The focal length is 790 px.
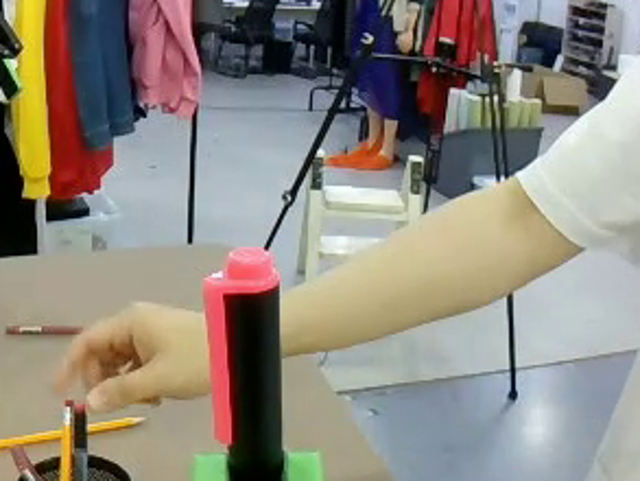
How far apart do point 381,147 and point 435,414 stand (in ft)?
8.40

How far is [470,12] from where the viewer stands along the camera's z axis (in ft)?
13.87

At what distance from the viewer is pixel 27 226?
211.7 cm

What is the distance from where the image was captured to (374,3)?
4.71 m

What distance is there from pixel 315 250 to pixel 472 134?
1.75 metres

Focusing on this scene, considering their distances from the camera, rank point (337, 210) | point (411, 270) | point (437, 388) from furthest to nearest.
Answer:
point (337, 210), point (437, 388), point (411, 270)

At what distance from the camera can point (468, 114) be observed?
4539 mm

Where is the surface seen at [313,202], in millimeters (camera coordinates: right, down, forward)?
(-22, -140, 2902)

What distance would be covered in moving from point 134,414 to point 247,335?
0.68 metres

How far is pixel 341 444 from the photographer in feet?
2.46

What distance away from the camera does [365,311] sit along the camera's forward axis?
58.8 centimetres

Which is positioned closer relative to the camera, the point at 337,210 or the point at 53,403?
the point at 53,403

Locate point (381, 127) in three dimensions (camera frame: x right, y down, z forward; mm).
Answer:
(383, -695, 4874)

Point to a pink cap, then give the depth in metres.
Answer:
[250, 270], 0.125 metres

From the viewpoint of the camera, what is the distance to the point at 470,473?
2238 mm

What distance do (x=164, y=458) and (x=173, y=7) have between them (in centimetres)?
163.8

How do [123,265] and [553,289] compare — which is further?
[553,289]

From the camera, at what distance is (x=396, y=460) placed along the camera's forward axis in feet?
7.46
